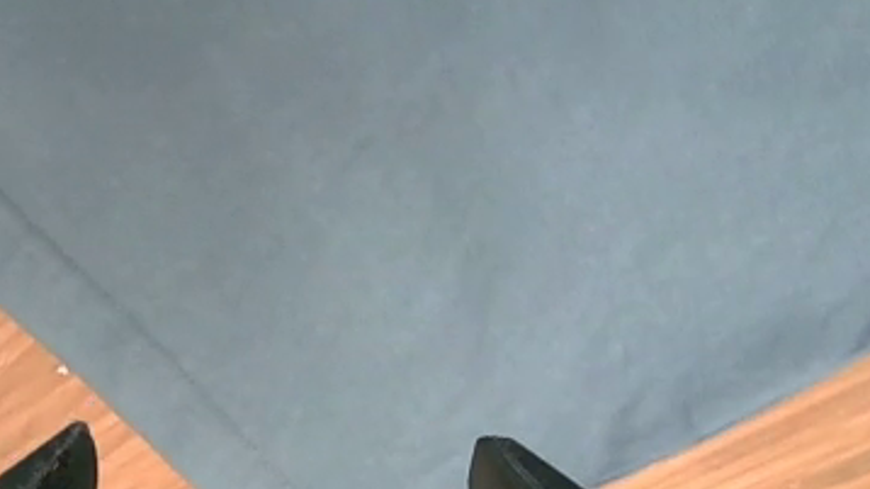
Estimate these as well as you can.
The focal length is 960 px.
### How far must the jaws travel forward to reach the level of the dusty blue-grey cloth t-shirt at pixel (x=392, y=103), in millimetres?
83 mm

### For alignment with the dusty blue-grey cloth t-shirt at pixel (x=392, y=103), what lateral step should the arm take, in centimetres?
2.1 cm to the right

